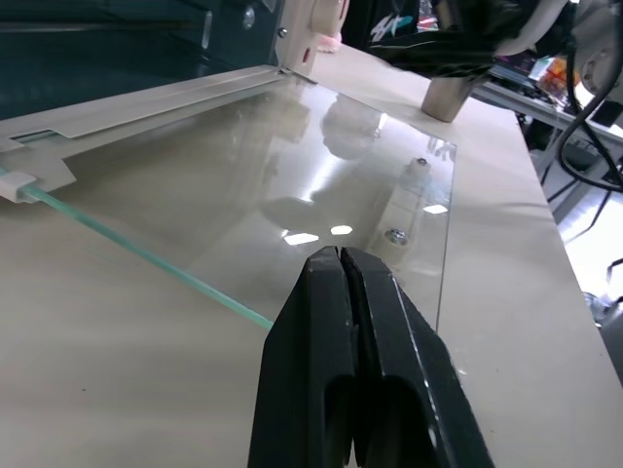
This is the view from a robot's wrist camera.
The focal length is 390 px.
the spot at x=418, y=185 behind the spot at x=430, y=280 (depth) (meters):
0.09
the spot at x=526, y=202 behind the spot at x=523, y=47 (depth) (meters):
0.12
the spot at x=330, y=23 behind the spot at x=384, y=195 (depth) (meters):
0.08
the spot at x=354, y=321 camera depth (meters):
0.07
distance from the spot at x=384, y=195 to the spot at x=354, y=321 (meters):
0.21
the spot at x=418, y=185 / the spot at x=430, y=280 distance (meters):
0.11
